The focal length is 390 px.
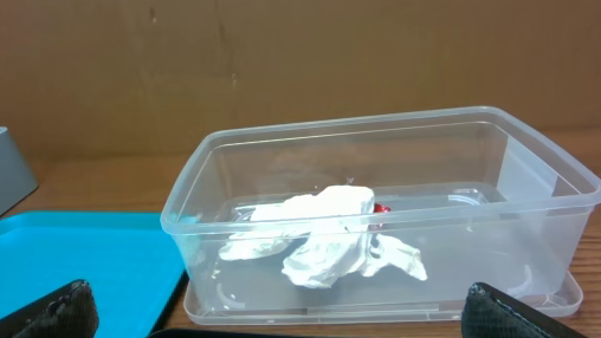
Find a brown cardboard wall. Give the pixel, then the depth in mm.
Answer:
(256,46), 568 mm

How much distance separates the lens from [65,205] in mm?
536

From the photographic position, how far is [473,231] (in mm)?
273

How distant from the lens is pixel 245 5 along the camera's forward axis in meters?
0.541

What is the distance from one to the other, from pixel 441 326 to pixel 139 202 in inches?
15.88

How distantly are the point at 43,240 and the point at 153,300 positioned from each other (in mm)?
209

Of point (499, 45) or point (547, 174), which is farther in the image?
point (499, 45)

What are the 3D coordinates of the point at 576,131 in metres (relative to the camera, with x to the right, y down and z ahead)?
(0.404, -0.055, 0.582)

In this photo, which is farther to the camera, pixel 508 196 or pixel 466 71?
pixel 466 71

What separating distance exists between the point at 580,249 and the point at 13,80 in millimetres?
820

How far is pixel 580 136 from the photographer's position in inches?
22.42

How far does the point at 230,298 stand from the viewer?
316 mm

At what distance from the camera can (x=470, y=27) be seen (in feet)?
1.771

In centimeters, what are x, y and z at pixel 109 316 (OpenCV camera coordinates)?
(-17.3, 13.3, 33.8)

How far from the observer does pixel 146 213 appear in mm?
495

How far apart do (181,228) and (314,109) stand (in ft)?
1.246

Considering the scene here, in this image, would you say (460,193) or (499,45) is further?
(499,45)

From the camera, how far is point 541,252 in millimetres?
286
